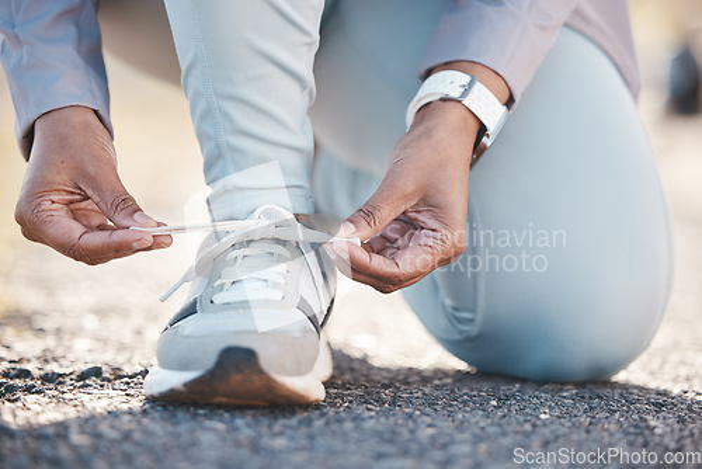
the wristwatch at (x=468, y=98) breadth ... 5.6 cm
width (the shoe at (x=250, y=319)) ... 9.5 cm
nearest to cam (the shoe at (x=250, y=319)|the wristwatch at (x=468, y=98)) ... the shoe
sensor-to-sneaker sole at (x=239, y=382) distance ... 52.0 cm
